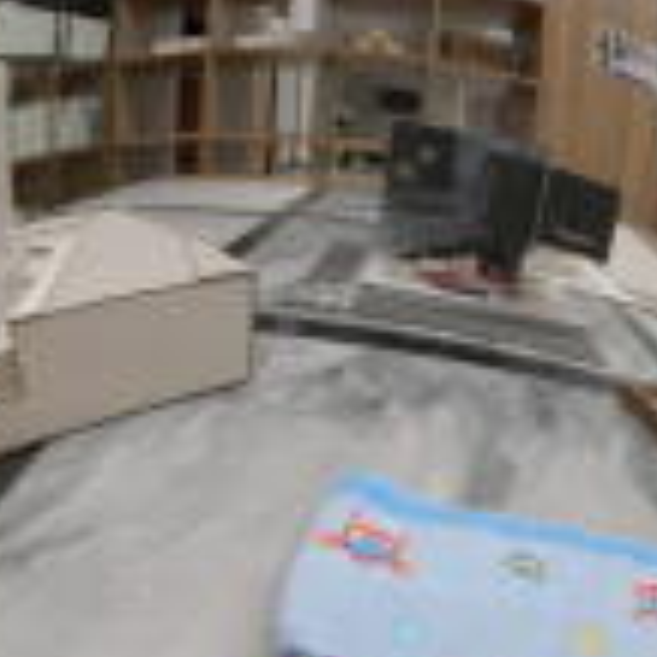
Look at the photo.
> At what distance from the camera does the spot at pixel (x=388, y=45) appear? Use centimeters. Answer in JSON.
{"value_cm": 238.1}
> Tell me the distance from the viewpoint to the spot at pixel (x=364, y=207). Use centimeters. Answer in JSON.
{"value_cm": 126.5}
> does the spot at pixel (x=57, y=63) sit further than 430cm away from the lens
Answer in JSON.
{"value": false}
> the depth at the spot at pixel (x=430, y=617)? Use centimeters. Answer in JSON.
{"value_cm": 20.8}
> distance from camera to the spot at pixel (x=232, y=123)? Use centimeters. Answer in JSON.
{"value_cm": 300.5}
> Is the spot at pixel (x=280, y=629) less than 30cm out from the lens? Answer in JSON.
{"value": true}
